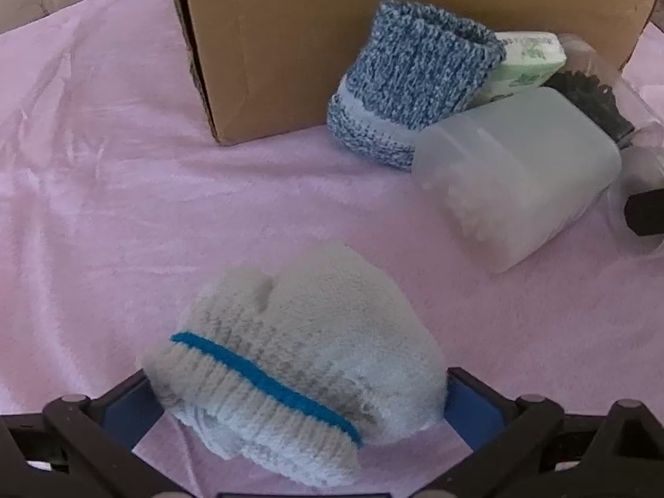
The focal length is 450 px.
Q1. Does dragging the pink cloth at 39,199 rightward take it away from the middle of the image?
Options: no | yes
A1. no

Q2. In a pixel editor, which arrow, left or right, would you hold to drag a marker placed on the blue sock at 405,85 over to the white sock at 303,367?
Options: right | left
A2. left

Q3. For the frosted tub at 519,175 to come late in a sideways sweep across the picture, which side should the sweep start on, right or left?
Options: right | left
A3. left

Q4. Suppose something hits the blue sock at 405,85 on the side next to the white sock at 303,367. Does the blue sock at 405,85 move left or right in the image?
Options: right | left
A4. right

